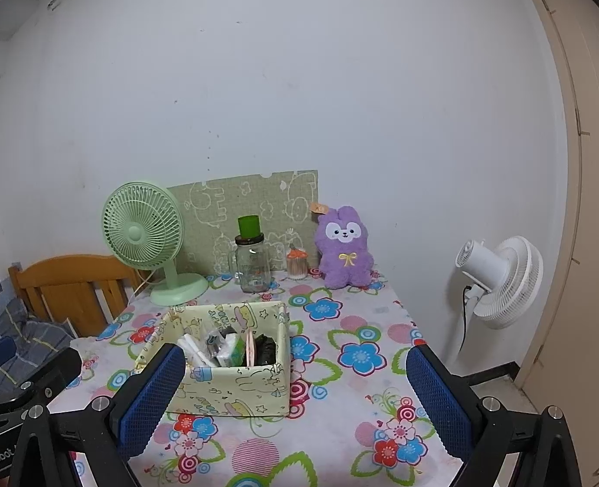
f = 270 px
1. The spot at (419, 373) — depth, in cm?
about 9 centimeters
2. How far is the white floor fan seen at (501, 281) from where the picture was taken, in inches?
about 24 inches
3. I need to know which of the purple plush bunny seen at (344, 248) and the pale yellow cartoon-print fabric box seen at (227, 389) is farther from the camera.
the purple plush bunny
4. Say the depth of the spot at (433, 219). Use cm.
about 76 centimeters
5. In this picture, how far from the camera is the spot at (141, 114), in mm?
about 645 millimeters
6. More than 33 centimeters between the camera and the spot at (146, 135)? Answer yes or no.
yes
